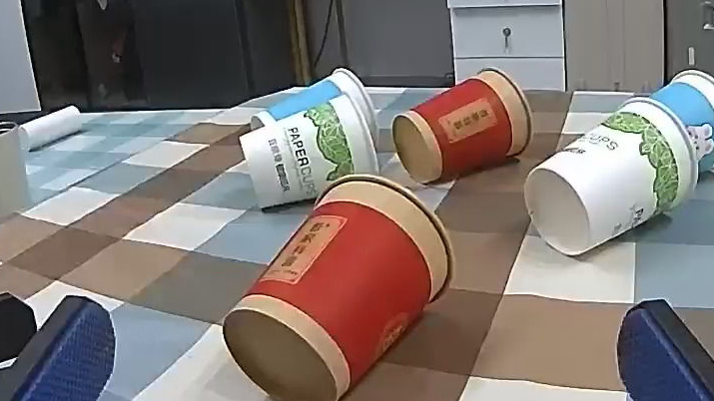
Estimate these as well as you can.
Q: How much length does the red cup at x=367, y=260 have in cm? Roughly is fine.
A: 10
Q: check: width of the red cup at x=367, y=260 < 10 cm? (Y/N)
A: Y
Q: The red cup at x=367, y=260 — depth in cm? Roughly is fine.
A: 24
